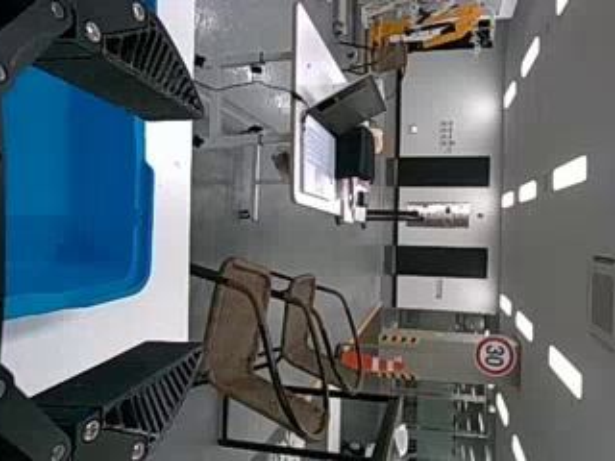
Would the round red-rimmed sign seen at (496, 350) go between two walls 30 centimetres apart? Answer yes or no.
no
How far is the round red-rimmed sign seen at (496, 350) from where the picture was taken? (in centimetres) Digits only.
468
